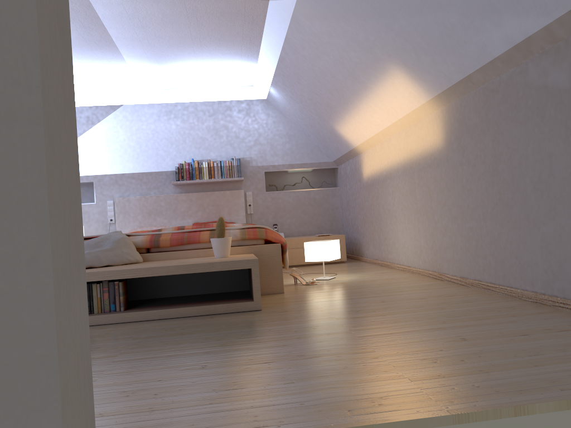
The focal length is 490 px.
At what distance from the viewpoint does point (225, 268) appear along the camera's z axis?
9.50 feet

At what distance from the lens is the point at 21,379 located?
0.91 metres

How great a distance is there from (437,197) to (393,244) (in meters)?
1.14

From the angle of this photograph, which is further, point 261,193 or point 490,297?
point 261,193

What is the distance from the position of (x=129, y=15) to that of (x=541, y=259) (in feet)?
12.2

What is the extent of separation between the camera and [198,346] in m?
2.12

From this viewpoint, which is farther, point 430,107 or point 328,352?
point 430,107

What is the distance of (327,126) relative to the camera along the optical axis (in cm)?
569

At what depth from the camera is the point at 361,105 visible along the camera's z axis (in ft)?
14.7

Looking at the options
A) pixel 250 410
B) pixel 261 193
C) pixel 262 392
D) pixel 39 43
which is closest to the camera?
pixel 39 43

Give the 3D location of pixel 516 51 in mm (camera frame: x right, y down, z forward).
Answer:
(1173, -827, 2515)

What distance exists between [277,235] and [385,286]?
0.87 meters

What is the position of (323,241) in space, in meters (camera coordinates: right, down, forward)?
(0.34, 0.24, 4.44)

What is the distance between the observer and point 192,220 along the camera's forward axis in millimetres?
6398

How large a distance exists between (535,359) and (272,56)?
4.24 meters

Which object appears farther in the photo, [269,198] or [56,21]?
[269,198]

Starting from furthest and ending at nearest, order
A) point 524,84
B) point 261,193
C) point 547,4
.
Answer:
point 261,193
point 524,84
point 547,4

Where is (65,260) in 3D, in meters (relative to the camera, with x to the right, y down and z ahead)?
(-0.44, 0.09, 1.00)

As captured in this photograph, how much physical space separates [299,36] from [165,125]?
110 inches

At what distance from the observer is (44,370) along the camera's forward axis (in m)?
0.91

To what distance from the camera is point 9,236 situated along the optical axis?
91cm

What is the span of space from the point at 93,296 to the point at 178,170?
358 centimetres

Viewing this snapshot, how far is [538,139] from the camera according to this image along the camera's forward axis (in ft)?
8.08
